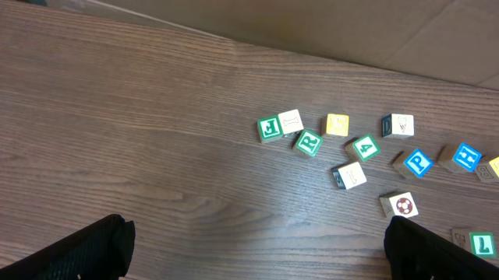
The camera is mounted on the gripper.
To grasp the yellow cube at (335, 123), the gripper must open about 3.5 centimetres.
